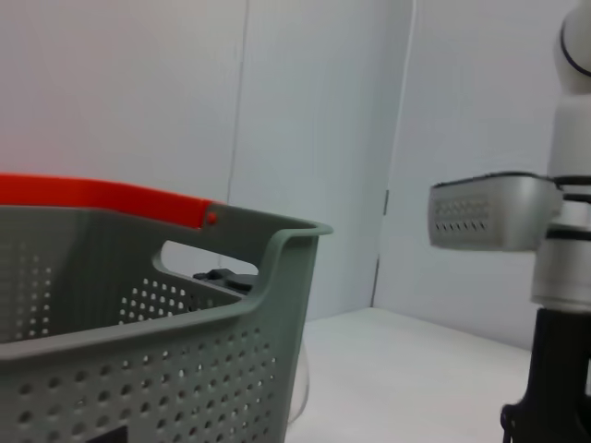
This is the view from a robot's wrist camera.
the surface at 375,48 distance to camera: 34 inches
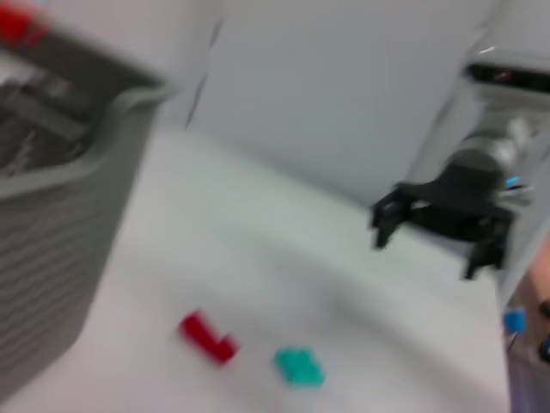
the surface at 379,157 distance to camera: 36 inches
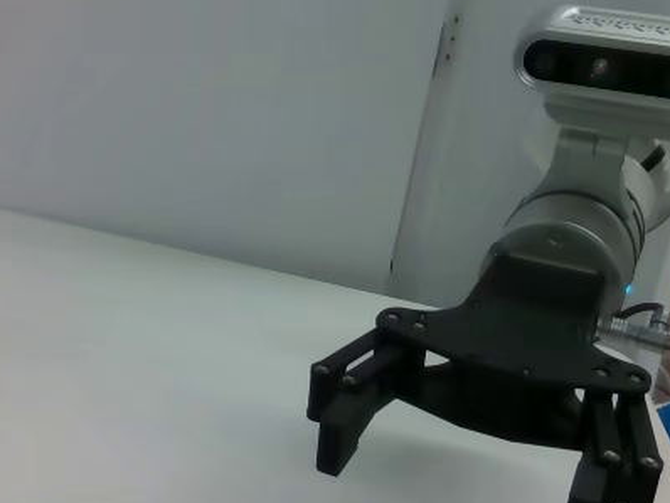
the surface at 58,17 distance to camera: 32 inches
